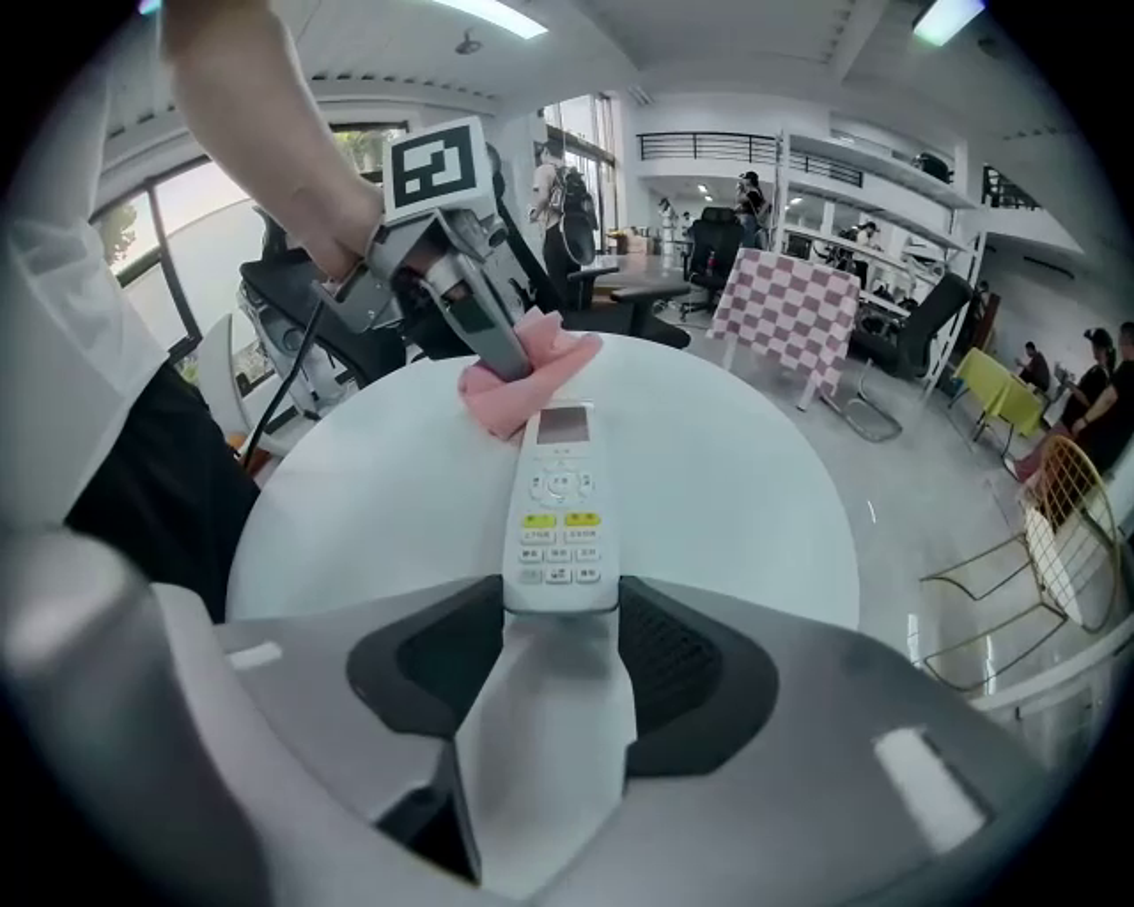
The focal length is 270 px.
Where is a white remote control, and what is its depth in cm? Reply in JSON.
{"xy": [560, 542], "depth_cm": 12.3}
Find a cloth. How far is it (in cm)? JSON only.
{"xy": [498, 404], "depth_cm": 19.7}
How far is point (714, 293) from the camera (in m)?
2.241
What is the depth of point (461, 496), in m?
0.170
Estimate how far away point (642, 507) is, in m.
0.153
